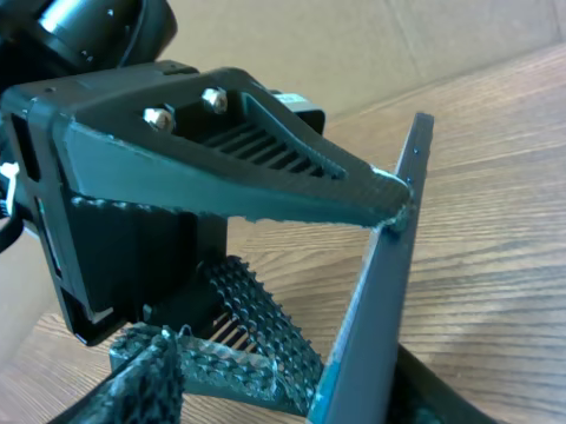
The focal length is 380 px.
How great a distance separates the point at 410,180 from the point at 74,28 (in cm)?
15.8

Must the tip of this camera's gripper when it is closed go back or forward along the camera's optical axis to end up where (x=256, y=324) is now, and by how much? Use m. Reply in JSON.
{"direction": "forward", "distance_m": 0.055}

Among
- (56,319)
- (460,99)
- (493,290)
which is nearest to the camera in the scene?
(493,290)

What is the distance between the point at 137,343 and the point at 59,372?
22.37 inches

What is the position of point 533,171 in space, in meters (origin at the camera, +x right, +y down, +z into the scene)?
(0.210, -0.034, 0.319)

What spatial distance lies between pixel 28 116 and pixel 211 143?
44 mm

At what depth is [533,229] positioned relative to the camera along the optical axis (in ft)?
0.939

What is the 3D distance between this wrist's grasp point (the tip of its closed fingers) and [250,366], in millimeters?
44

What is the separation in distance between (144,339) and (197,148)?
0.087 meters

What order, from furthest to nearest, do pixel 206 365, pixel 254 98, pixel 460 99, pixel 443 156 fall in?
1. pixel 460 99
2. pixel 443 156
3. pixel 206 365
4. pixel 254 98

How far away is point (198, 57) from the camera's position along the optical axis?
59.6cm

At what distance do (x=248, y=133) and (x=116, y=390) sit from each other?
6.9 centimetres

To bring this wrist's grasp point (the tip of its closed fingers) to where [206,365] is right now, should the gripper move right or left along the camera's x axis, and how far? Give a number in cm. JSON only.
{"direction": "left", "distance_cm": 2.6}

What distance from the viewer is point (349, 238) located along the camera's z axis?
40.0 cm

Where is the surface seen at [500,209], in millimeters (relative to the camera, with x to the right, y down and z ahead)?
(179, -2, 314)

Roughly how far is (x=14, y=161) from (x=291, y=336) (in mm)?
119

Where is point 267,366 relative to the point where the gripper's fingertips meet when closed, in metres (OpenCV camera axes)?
(-0.005, 0.020, 0.039)

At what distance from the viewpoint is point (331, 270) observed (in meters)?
0.385

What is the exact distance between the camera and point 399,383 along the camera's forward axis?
71 mm

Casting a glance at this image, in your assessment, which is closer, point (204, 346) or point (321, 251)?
point (204, 346)

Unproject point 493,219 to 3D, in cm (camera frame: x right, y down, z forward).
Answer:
(17.2, 0.6, 31.2)

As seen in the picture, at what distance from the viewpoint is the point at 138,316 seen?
14.8cm

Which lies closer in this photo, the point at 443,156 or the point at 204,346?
the point at 204,346

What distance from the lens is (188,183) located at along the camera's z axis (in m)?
0.083

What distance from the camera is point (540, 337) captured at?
0.237 meters

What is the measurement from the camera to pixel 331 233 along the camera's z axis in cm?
42.1

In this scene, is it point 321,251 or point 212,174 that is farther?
point 321,251
